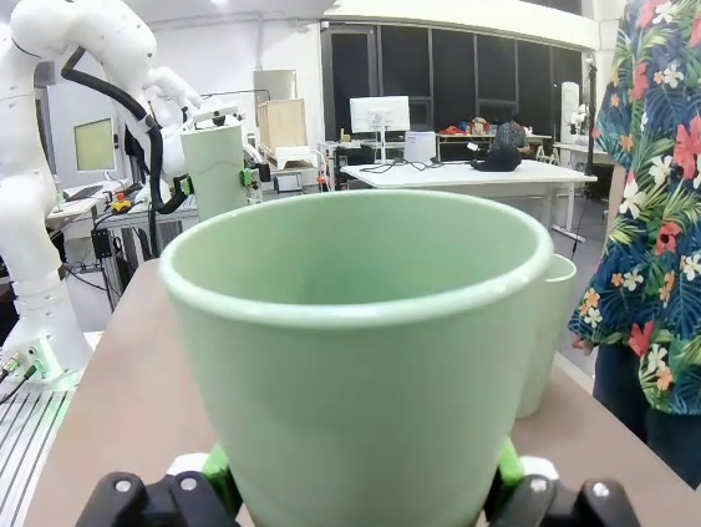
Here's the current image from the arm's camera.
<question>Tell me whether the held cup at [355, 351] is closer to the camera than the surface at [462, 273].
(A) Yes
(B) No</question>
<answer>(A)</answer>
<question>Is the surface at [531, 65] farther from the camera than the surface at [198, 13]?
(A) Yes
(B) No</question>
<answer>(A)</answer>
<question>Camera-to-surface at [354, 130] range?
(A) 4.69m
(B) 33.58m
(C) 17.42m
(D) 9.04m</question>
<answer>(A)</answer>
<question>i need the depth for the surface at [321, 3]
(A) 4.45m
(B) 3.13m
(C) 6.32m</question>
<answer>(A)</answer>
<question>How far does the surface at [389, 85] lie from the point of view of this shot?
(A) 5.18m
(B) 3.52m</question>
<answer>(A)</answer>
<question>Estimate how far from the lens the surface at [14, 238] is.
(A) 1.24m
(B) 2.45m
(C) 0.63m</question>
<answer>(C)</answer>
